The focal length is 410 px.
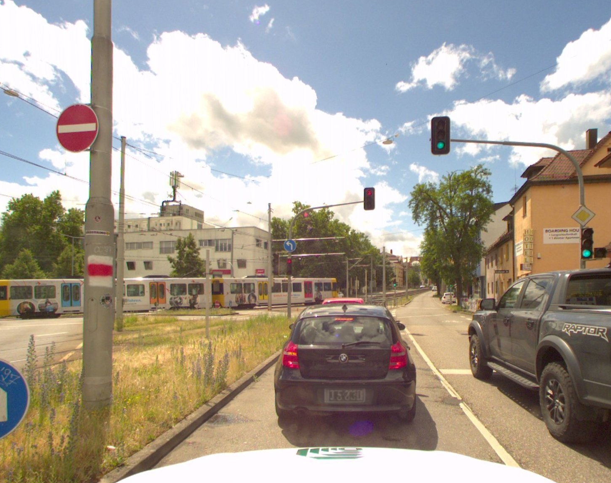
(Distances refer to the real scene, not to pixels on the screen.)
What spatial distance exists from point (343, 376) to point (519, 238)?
2945 cm

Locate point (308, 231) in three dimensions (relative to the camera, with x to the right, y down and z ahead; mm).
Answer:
(610, -1601, 73551)

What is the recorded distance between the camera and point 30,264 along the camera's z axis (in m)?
59.6

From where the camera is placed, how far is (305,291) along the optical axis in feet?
166

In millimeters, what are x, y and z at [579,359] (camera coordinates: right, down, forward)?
(2600, 1103, 3632)

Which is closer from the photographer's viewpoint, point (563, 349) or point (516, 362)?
point (563, 349)

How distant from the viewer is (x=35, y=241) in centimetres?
6890

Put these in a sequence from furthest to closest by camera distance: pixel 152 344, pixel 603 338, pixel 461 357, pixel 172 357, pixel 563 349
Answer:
pixel 152 344 > pixel 461 357 > pixel 172 357 > pixel 563 349 > pixel 603 338

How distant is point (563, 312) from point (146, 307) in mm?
39493

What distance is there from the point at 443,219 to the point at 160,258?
53.4 meters

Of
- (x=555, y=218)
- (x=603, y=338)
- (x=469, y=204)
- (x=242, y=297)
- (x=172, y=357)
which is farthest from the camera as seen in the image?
(x=242, y=297)

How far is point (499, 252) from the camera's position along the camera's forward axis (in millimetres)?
37040

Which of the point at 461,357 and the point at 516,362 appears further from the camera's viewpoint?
the point at 461,357

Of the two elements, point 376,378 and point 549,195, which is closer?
point 376,378

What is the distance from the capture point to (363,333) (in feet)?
16.3

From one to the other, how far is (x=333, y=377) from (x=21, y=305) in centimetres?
3953

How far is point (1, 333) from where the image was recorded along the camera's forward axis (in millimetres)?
17831

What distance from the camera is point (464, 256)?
35.6 metres

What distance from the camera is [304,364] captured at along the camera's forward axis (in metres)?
4.41

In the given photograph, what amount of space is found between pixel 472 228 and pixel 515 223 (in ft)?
20.1

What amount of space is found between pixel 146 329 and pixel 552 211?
24938 millimetres

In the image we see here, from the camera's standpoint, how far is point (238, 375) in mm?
6865

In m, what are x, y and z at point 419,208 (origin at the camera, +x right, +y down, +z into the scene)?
(10.80, -2.95, 38.66)
